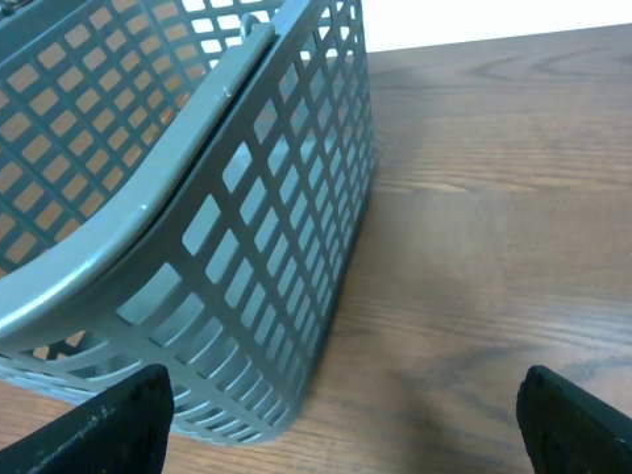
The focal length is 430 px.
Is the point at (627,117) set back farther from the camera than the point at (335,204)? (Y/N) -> Y
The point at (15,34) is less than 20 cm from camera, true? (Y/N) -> N
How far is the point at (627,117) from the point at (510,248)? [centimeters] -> 23.7 cm
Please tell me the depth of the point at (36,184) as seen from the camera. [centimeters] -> 38.4 cm
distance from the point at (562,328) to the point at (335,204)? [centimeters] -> 21.8 cm
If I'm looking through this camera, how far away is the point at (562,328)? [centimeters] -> 34.6 cm
